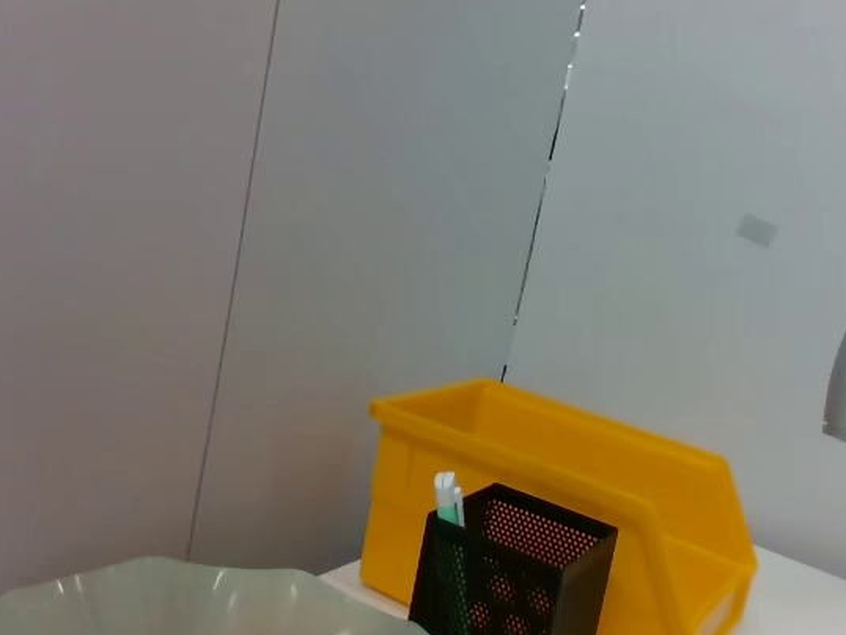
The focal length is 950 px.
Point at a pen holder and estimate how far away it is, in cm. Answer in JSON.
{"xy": [511, 583], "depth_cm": 42.1}
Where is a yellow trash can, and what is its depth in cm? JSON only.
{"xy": [552, 447], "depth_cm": 64.9}
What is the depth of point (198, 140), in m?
0.499
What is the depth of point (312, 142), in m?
0.578
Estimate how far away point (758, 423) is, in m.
0.836
